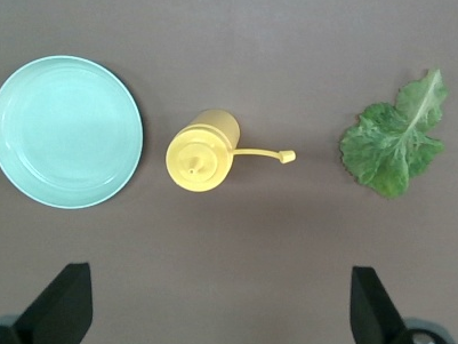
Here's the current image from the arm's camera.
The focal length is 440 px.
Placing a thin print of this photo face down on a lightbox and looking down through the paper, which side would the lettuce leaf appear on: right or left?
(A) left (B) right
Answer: A
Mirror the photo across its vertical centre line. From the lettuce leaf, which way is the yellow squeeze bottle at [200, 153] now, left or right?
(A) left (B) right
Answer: B
